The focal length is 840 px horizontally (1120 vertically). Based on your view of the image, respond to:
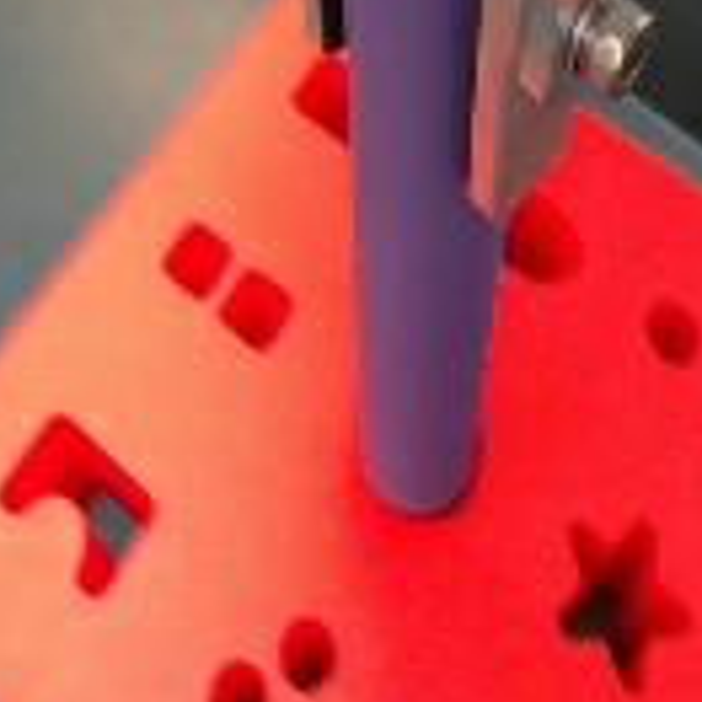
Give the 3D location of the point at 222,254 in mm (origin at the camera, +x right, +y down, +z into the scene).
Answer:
(-44, -25, 288)

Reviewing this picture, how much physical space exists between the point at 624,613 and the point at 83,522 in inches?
6.49

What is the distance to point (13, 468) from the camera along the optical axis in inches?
10.09

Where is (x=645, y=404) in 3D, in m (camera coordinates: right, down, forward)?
(0.092, 0.012, 0.259)

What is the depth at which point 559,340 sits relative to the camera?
0.267 m

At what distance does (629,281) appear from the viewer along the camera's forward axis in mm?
274

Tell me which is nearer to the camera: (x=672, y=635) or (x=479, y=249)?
(x=479, y=249)

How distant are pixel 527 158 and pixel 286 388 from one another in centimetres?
13.7

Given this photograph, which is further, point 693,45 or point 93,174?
point 93,174

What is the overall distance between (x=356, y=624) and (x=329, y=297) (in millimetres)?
79

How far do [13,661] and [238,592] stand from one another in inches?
2.40

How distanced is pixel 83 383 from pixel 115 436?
0.018 metres

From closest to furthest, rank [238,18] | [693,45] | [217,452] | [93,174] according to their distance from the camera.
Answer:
[217,452], [693,45], [93,174], [238,18]

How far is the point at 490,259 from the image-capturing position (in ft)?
0.583

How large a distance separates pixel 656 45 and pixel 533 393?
0.149 m

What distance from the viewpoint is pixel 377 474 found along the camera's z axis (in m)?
0.238

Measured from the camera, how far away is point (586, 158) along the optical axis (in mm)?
292

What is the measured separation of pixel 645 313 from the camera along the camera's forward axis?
0.270 m

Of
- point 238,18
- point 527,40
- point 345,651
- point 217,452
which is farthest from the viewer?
point 238,18

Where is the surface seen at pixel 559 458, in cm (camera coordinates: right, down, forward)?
(6.3, 2.4, 25.4)

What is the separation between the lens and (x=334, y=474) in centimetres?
25.3

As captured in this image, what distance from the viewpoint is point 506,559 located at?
0.243 metres

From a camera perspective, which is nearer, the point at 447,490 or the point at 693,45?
the point at 447,490
